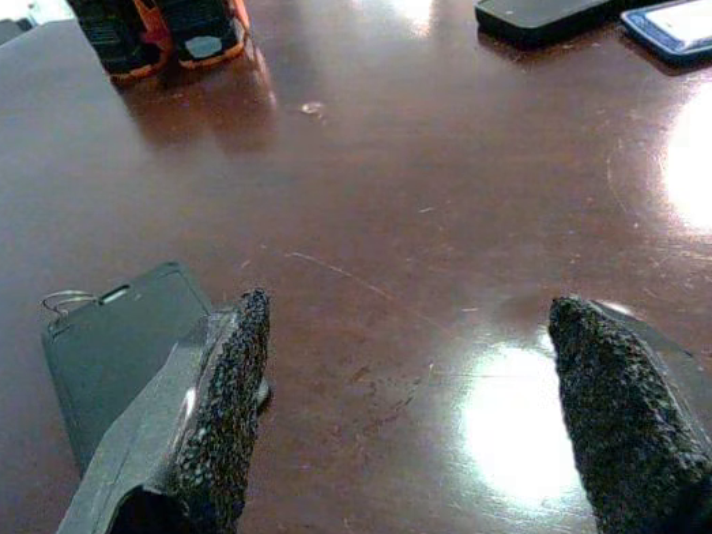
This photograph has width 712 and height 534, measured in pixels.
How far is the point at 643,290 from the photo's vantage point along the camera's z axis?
0.622ft

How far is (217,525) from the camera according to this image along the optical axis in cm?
7.6

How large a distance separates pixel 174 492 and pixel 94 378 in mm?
166

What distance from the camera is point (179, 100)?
42.5cm

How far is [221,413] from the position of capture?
0.081 meters

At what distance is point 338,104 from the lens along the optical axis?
35.8 centimetres

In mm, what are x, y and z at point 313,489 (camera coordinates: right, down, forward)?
(-12, 64, 161)

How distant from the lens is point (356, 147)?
12.23 inches

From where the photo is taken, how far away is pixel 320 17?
0.501 m

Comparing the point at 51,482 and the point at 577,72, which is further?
the point at 577,72

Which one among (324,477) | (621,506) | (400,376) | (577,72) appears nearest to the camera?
(621,506)

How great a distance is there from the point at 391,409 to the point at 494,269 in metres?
0.072

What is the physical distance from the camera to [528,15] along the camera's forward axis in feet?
1.200

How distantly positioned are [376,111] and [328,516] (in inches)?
9.79

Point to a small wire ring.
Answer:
[64, 300]

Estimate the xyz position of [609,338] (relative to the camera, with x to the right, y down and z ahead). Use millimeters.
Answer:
(41, 11, 89)

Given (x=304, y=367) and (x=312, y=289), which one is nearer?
(x=304, y=367)

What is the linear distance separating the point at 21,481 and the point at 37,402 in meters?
0.034
